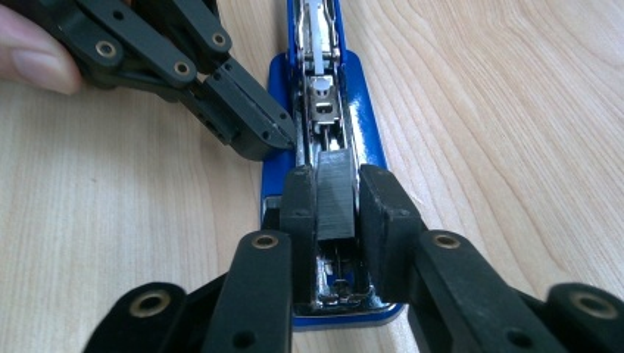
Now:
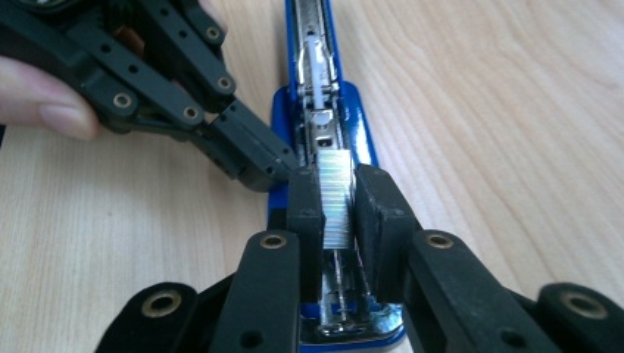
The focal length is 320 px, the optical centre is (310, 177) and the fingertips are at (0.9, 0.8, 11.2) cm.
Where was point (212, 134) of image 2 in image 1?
[205, 94]
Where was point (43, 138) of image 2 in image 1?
[22, 99]
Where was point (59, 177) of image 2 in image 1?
[40, 140]
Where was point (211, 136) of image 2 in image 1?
[203, 95]
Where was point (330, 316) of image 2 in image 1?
[326, 287]
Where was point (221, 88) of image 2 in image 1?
[215, 45]
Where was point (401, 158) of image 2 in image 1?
[401, 131]
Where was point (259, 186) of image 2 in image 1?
[254, 152]
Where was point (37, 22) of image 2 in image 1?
out of view
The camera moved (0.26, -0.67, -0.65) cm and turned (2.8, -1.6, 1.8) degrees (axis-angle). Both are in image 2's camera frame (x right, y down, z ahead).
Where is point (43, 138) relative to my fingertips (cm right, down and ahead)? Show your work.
Same point in image 1: (22, 99)
Lens distortion: small, but the point shifts too little to triangulate reliably
Depth ≈ 18.6 cm
Right of the camera ≈ -15.7 cm
Down from the camera ≈ -2.2 cm
From the fingertips = (right, down, depth) − fingertips = (-15.7, -2.2, 18.6) − (0.9, 0.8, 11.2) = (-16.6, -3.0, 7.4) cm
Between the fingers? no
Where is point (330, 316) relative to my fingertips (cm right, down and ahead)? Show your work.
Same point in image 1: (326, 287)
Lens distortion: small
With the camera's turn undone = (326, 287) rotated by (-2.8, 1.6, -1.8) degrees = (339, 304)
Parallax in y = 304 − 316 = -12 px
Pixels from centre = 304 − 177 = 127 px
Depth = (focal length × move down − pixels from centre × move ahead) / parallax = (320 × (-0.67) − 127 × (-0.65)) / (-12) = (-214.4 − (-82.55)) / (-12) = -131.85 / (-12) = 11.0 cm
Right of the camera = (x − centre x) × depth / focal length = (330 − 310) × 11.0 / 320 = 0.7 cm
Down from the camera = (y − centre y) × depth / focal length = (316 − 177) × 11.0 / 320 = 4.8 cm
From the fingertips = (right, down, depth) − fingertips = (0.7, 4.8, 11.0) − (0.9, 0.8, 11.2) = (-0.2, 4.0, -0.2) cm
Between the fingers? no
